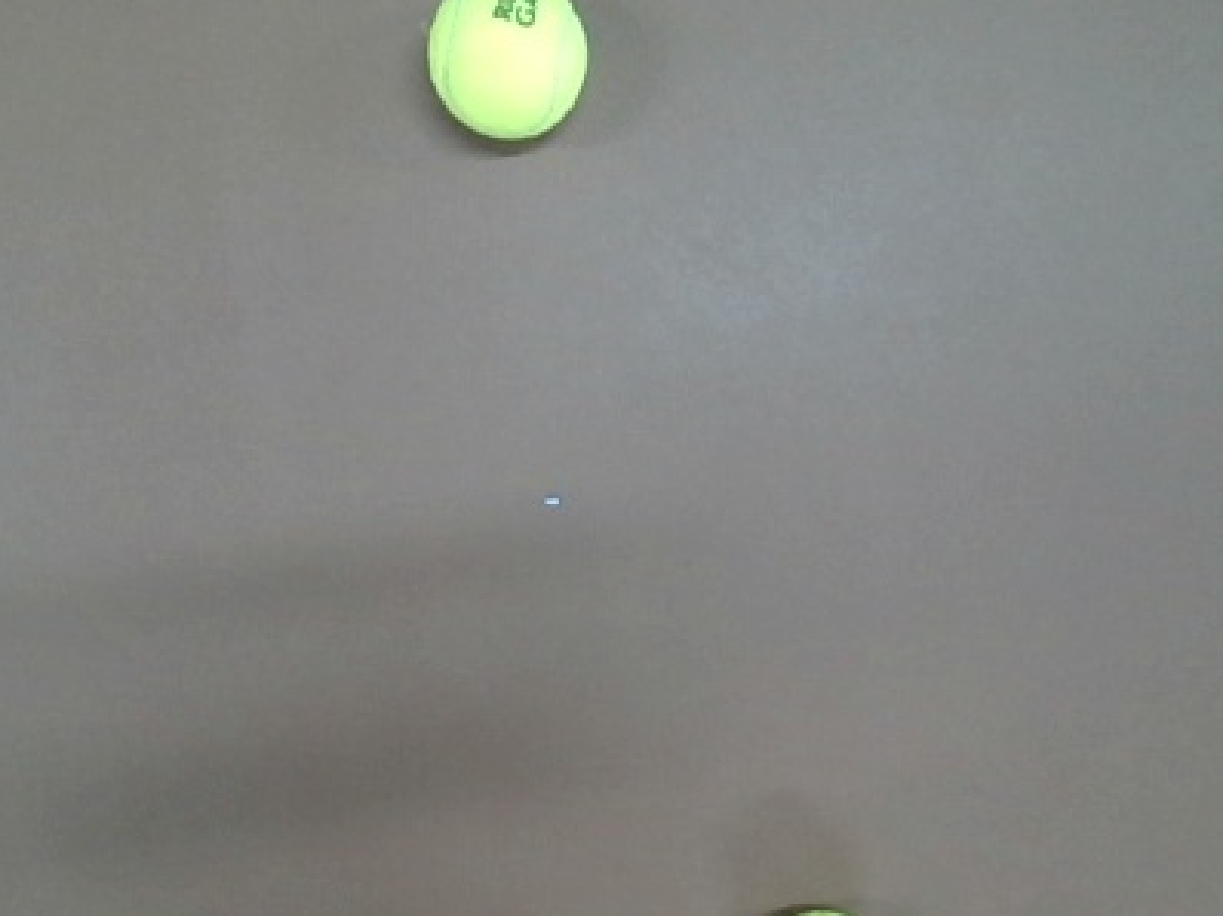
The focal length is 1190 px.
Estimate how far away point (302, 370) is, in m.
0.57
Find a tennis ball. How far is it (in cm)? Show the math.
Location: (505, 38)
Opposite edges: (428, 53), (585, 53)
Size in the image = 585 - 428 = 157 px
Real size ~ 6.6 cm
Depth = focal length * real size / size in the image = 1190 * 6.6 / 157 = 50.0 cm
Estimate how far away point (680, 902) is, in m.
0.63
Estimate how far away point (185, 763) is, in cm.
61.5
